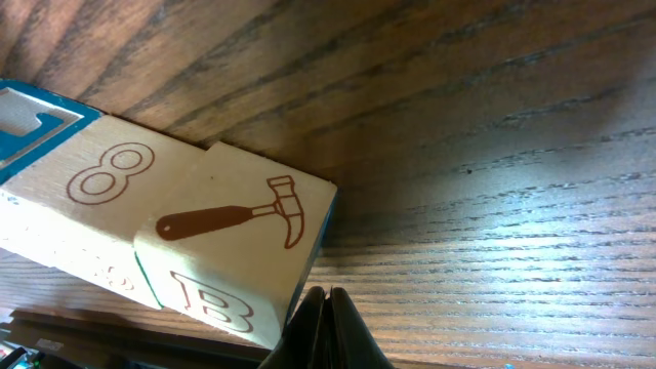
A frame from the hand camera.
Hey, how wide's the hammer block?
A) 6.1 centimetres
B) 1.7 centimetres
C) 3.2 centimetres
C
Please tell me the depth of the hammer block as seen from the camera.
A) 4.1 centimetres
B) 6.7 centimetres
B
